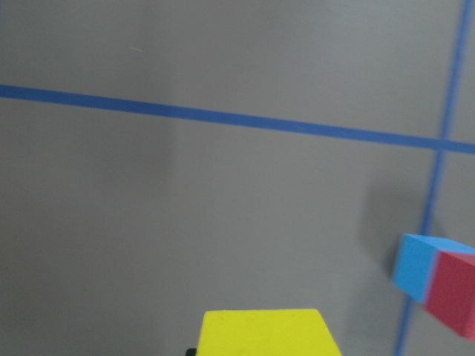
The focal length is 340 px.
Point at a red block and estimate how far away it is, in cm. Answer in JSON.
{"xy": [450, 300], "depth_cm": 25.4}
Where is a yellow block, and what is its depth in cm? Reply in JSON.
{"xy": [287, 331], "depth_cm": 12.0}
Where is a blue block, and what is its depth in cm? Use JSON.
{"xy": [418, 255], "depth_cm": 29.5}
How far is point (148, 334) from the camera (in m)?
0.311
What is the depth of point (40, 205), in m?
0.291
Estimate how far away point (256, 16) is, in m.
0.296
